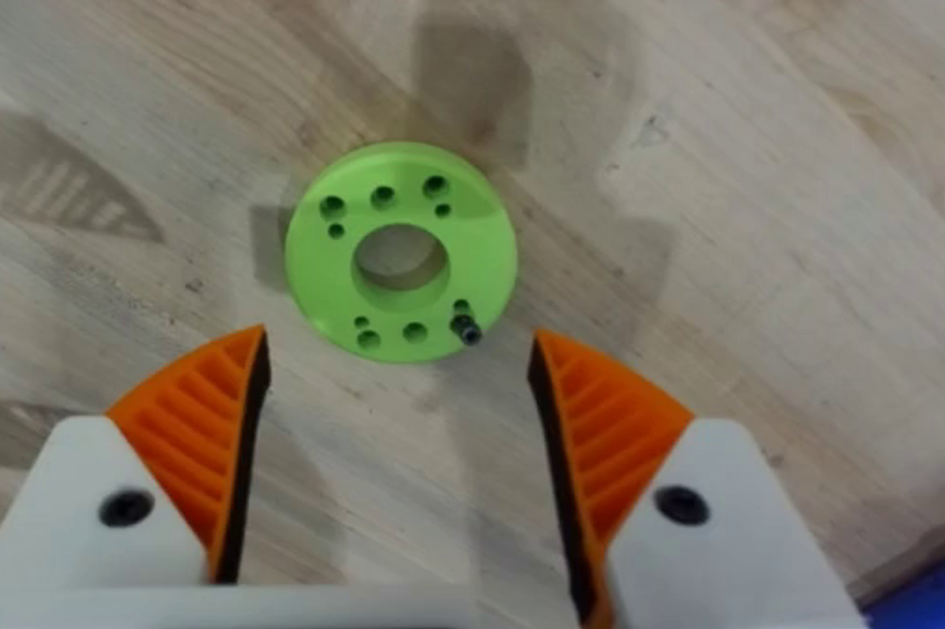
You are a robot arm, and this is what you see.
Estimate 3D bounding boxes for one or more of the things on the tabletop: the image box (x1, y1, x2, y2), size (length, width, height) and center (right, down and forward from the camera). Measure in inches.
- green round disc: [284, 142, 516, 363], [3.3, 3.3, 0.8], [-1.1, -1.0, 10.3] in

